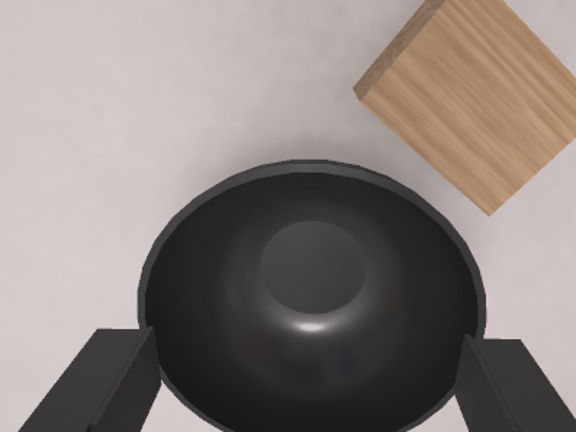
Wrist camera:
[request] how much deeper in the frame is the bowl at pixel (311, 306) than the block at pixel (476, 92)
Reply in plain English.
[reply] Measured from the camera, the bowl at pixel (311, 306) sits behind the block at pixel (476, 92) by 0.079 m.
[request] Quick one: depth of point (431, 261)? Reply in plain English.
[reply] The z-distance from the camera to point (431, 261) is 0.177 m.
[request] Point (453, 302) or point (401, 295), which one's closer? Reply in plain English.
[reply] Depth-wise, of point (401, 295) and point (453, 302), the nearer is point (453, 302).
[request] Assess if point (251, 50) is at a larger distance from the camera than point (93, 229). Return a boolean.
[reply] false
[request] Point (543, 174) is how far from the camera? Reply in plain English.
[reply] The z-distance from the camera to point (543, 174) is 0.181 m.
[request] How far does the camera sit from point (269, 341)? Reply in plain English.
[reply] In this image, the depth of point (269, 341) is roughly 0.212 m.
